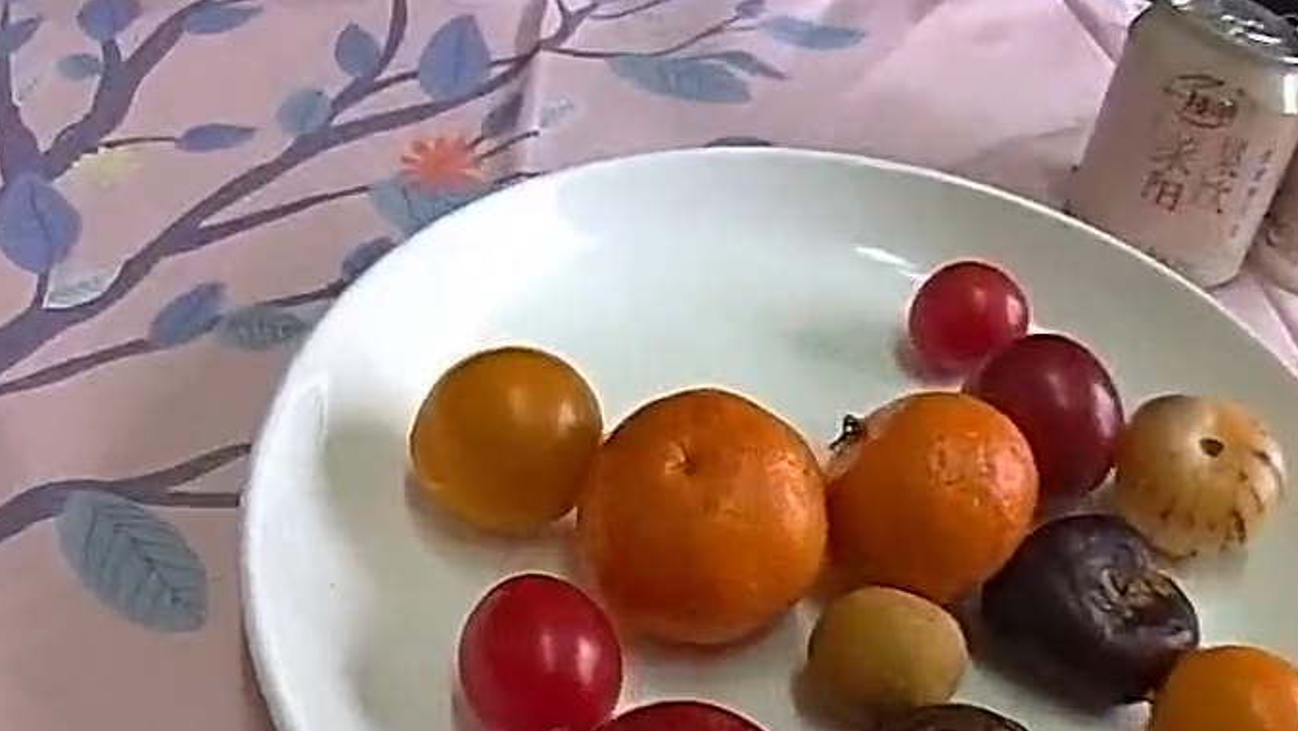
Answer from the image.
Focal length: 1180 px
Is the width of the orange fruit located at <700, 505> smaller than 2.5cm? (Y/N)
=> N
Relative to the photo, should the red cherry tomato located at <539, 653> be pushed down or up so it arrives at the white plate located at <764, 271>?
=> Up
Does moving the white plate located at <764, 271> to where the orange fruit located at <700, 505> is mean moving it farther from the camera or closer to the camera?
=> Closer
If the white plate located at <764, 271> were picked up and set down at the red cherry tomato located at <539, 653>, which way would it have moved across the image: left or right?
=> Left
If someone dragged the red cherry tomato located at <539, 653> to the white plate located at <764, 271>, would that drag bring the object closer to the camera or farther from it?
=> Farther
